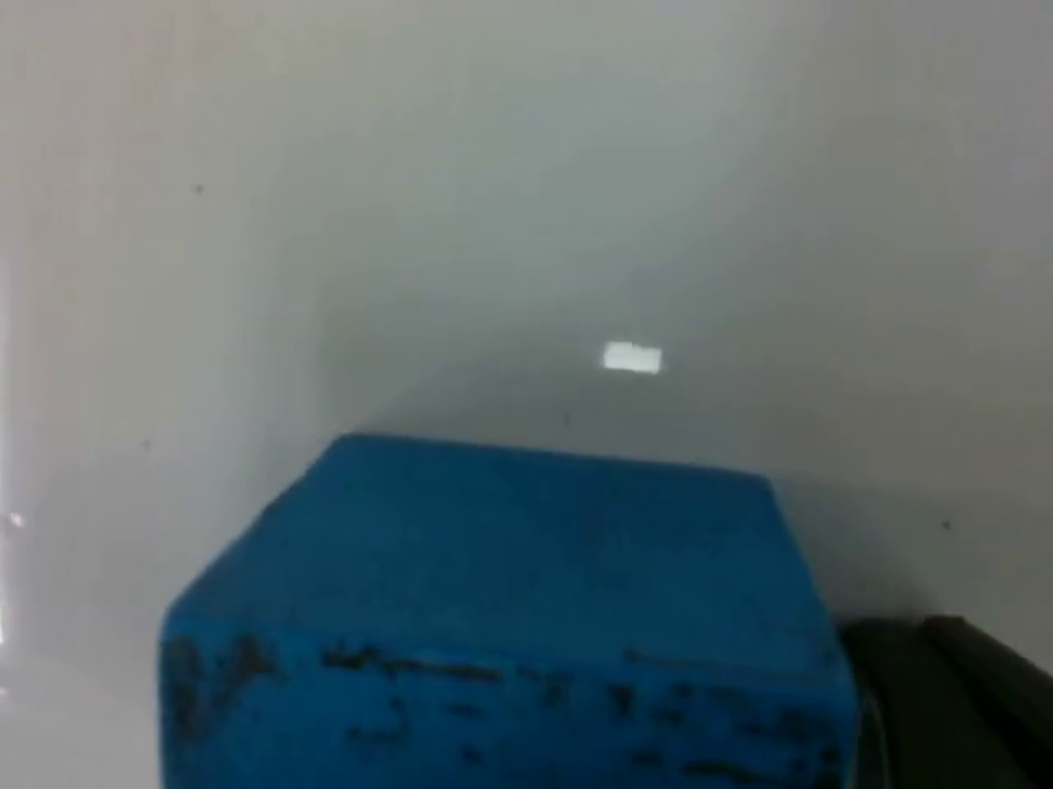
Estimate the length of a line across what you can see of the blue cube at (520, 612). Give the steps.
Actual size ≈ 5.5 cm
Edges: (170, 612), (825, 612)
Apparent size = 825 − 170 = 655 px
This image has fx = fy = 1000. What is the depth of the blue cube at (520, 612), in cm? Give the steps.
Distance from the camera = focal length × actual size ÷ apparent size = 1000 × 5.5 ÷ 655 = 8.4 cm
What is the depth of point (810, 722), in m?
0.08
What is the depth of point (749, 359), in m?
0.12
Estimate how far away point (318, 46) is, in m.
0.11
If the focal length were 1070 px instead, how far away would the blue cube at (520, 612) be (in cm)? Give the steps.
Distance from the camera = focal length × actual size ÷ apparent size = 1070 × 5.5 ÷ 655 = 9.0 cm
